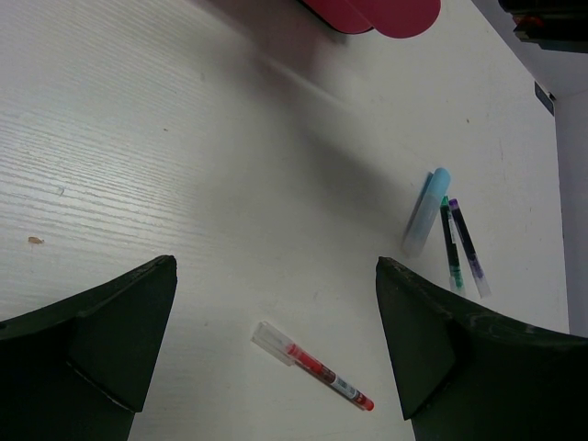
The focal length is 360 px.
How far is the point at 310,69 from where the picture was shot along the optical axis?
33.0 centimetres

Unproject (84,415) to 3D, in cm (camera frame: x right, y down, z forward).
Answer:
(-4.8, 4.5, 8.4)

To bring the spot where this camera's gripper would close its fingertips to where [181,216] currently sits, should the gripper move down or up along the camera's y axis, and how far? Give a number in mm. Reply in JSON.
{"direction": "up", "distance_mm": 22}

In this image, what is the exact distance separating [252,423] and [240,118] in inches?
8.76

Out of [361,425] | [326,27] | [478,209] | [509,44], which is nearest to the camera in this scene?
[361,425]

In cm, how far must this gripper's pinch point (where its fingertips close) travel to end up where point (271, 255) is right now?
13.0

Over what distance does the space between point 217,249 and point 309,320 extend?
100mm

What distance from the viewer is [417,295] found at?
10.1 cm

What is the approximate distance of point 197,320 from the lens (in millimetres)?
237

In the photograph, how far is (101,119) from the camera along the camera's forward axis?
0.708 feet

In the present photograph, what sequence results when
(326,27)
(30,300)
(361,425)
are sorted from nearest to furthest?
(30,300) < (361,425) < (326,27)

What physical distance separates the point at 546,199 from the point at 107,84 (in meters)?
0.757

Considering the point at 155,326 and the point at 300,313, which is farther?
the point at 300,313

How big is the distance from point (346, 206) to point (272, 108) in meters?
0.111

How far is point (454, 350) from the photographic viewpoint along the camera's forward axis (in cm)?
7.8

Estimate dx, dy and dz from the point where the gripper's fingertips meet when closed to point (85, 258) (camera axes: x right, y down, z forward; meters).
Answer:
(-0.108, 0.003, 0.053)

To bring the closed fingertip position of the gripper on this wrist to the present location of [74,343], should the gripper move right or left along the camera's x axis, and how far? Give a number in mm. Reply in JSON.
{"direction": "left", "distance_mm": 43}

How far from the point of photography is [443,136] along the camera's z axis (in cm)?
46.3

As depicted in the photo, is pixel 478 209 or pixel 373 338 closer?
pixel 373 338

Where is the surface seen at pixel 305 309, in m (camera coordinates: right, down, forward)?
(0.015, 0.069, 0.293)

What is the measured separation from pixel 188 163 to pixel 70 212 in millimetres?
80

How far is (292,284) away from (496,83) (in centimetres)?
54.2

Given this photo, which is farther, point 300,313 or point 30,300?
point 300,313

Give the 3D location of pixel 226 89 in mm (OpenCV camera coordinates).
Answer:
(-46, -102, 272)

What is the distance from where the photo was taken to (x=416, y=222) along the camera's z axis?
0.391 metres

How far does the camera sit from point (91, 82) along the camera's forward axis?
8.45 inches

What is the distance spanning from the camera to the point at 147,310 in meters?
0.120
